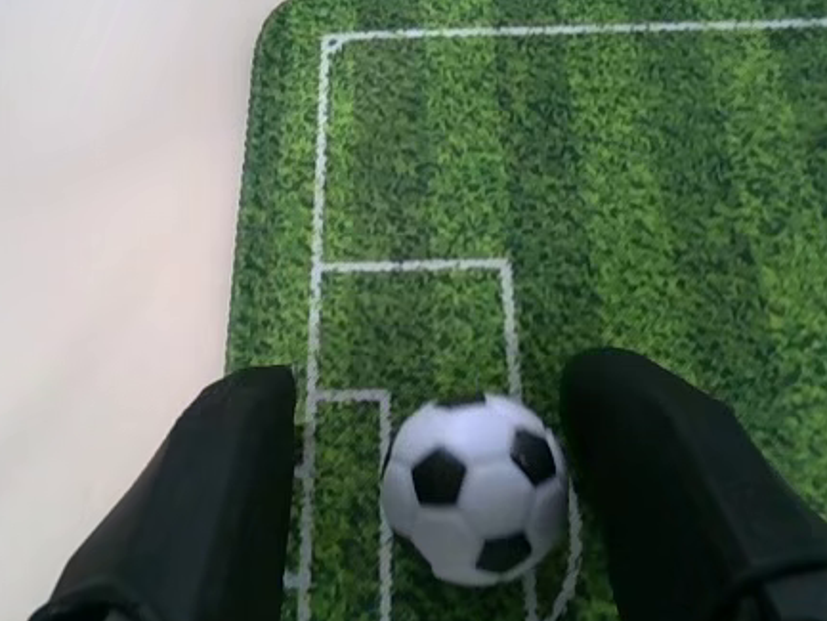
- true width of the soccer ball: 22mm
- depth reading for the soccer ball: 84mm
